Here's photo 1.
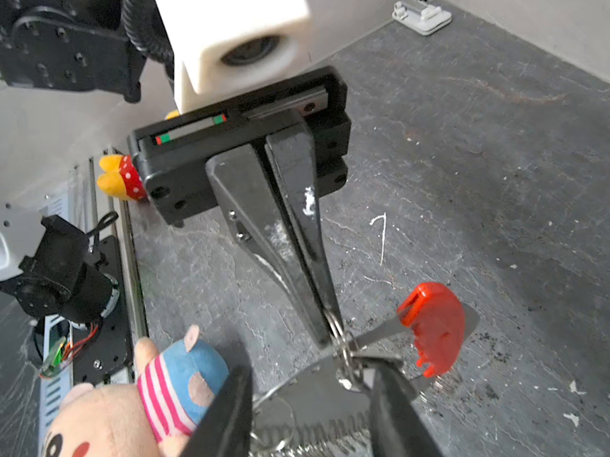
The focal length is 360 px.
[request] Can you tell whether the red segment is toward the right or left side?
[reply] right
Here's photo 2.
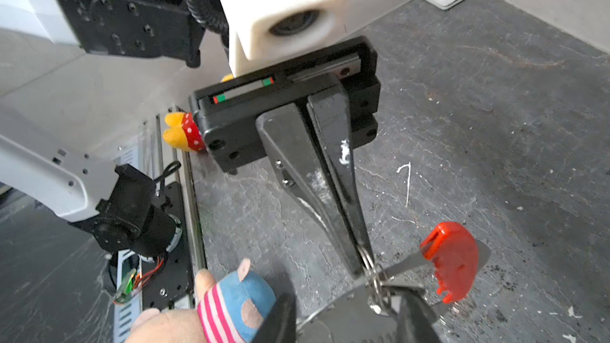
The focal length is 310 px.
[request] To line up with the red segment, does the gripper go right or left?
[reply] right
